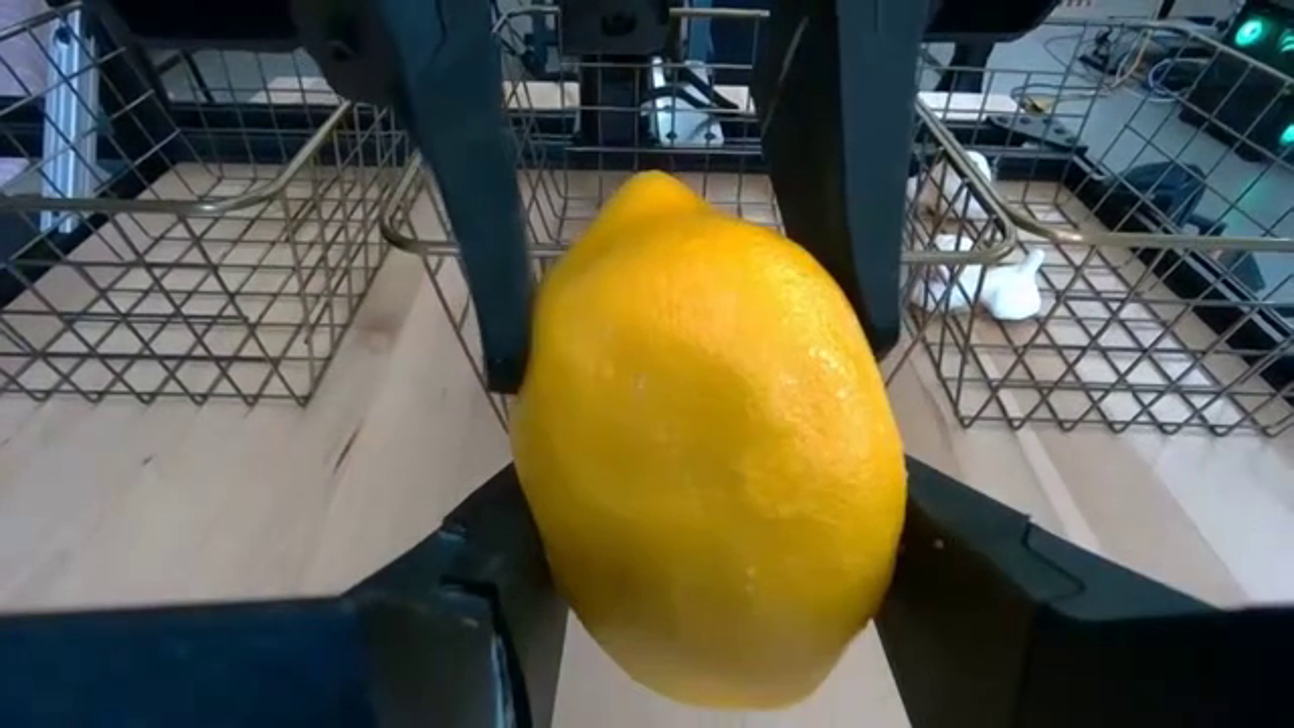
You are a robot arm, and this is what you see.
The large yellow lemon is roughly 2.0 inches across.
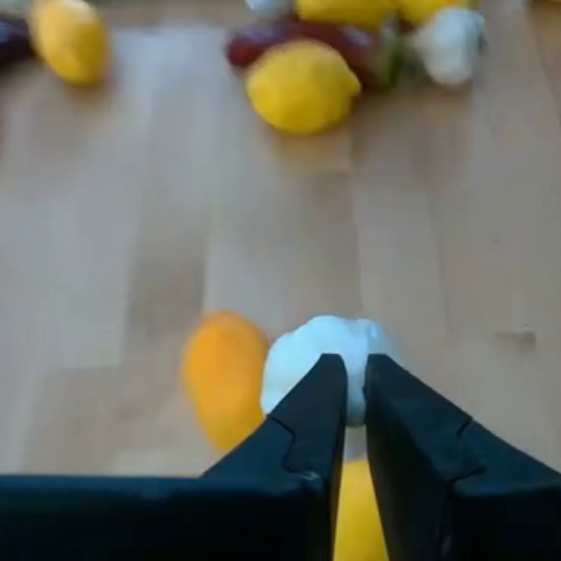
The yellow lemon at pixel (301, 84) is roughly 2.4 inches across.
